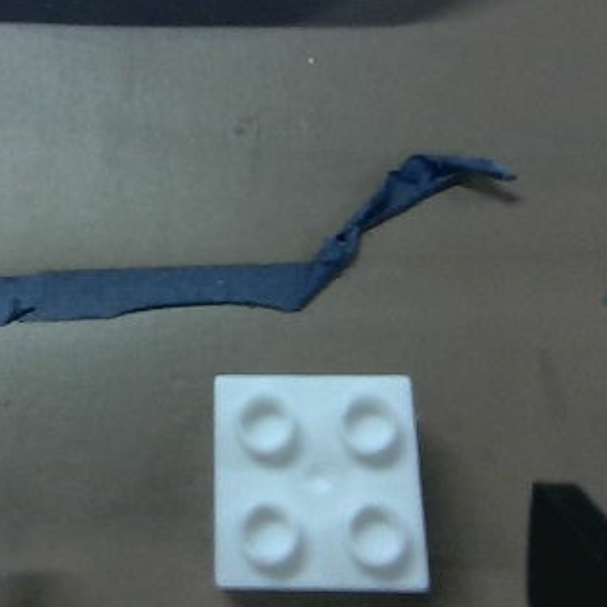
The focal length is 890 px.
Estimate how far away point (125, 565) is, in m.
0.155
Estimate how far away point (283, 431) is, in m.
0.141
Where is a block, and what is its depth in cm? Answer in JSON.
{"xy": [317, 500], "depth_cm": 13.8}
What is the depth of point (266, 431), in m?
0.142
